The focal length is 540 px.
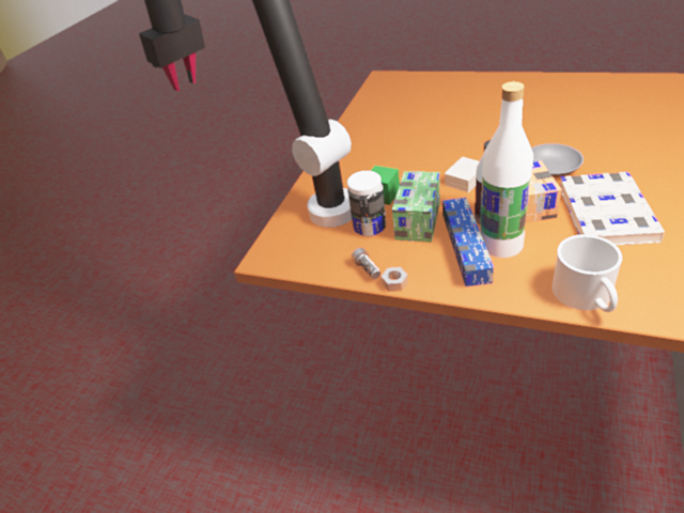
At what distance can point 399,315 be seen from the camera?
75.26 inches

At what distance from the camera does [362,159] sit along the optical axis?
4.151ft

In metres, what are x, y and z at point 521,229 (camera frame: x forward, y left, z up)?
(0.923, -0.306, 0.047)

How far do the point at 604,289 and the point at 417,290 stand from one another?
0.289m

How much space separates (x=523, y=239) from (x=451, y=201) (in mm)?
157

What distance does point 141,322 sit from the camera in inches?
81.30

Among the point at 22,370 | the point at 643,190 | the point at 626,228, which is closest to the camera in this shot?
the point at 626,228

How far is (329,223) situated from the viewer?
1077mm

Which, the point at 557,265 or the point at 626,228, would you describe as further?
the point at 626,228

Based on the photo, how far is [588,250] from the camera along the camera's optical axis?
0.869 meters

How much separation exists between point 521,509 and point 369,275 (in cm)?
84.2

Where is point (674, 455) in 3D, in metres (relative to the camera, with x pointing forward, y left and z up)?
(1.416, -0.873, -0.523)

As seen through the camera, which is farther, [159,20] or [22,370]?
[22,370]

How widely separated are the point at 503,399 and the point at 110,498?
1175mm

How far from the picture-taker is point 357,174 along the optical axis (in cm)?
101.2

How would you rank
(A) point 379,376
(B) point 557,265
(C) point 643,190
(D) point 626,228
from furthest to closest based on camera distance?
(A) point 379,376
(C) point 643,190
(D) point 626,228
(B) point 557,265

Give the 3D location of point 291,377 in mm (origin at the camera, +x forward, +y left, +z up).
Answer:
(1773, 167, -398)

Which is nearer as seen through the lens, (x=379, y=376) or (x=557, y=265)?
(x=557, y=265)

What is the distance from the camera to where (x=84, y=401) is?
1816 millimetres

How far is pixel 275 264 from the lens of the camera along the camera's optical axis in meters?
1.026

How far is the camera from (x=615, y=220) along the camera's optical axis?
0.954m

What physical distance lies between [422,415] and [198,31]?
1.189 m

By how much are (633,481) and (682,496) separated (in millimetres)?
109
